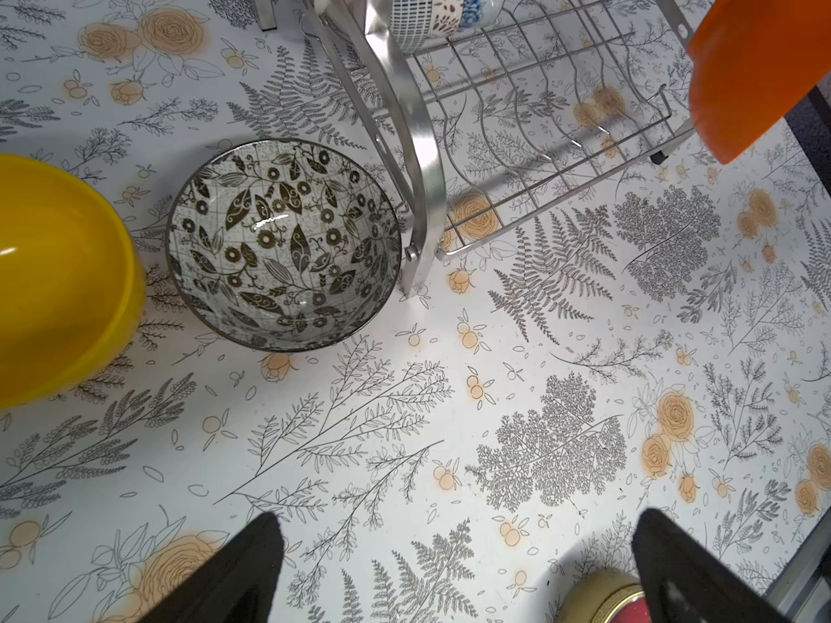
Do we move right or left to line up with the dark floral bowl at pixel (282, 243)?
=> Looks like left.
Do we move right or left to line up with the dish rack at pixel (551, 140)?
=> Looks like right.
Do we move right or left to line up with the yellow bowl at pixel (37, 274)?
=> Looks like left.
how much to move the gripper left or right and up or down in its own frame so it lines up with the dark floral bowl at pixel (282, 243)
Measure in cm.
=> Move 11.5 centimetres left and 2.2 centimetres up.
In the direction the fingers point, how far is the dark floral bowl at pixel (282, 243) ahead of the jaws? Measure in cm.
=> Something like 17.6 centimetres.
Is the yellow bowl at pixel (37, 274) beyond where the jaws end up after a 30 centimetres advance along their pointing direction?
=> No.
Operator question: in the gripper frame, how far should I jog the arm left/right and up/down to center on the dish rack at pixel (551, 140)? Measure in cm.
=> Move the gripper 9.5 centimetres right and 7.5 centimetres up.
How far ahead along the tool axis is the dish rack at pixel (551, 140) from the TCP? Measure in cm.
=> About 32.7 centimetres along the axis.
